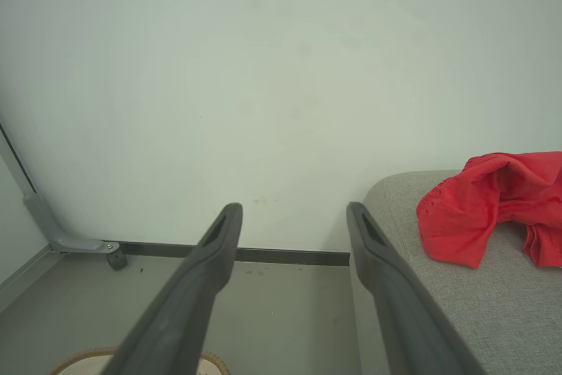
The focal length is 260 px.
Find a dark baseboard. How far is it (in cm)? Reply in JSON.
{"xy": [273, 256], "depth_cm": 75.0}
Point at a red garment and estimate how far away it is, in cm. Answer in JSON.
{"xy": [508, 187], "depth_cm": 28.4}
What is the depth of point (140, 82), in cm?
53.9
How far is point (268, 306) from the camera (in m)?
0.644
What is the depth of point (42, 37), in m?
0.507
